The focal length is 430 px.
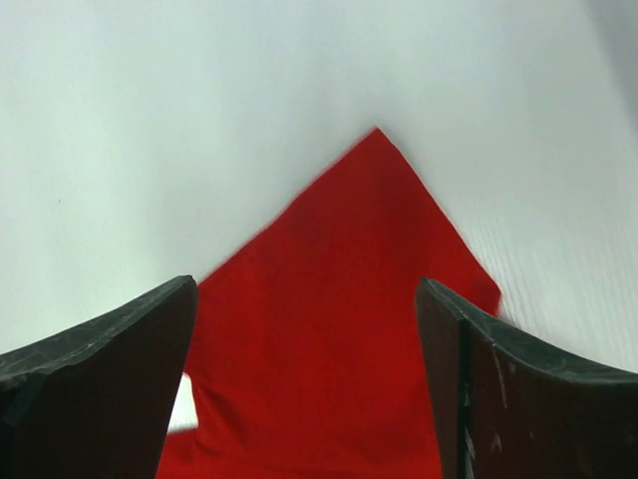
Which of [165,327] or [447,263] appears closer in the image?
[165,327]

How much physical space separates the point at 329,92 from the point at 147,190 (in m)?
0.112

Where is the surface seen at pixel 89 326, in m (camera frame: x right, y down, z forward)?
(-0.053, 0.020, 0.098)

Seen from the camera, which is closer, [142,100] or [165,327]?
[165,327]

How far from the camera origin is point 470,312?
0.106 m

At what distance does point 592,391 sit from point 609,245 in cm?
18.3

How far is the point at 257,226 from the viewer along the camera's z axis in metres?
0.225

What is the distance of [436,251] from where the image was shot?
211mm

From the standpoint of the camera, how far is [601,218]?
0.199m

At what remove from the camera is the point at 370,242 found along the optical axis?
21.6 cm

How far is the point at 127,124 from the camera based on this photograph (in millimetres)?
234

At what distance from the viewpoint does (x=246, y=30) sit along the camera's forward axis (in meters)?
0.221

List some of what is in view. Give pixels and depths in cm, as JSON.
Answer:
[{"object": "red sleeve", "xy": [338, 259], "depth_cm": 21.9}]

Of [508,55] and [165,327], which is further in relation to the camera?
[508,55]

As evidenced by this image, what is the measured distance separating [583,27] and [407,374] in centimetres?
18.5

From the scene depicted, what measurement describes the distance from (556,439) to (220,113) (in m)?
0.210

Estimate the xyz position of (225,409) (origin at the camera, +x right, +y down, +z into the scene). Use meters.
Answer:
(-0.051, 0.093, 0.233)

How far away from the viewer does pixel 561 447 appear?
58 millimetres
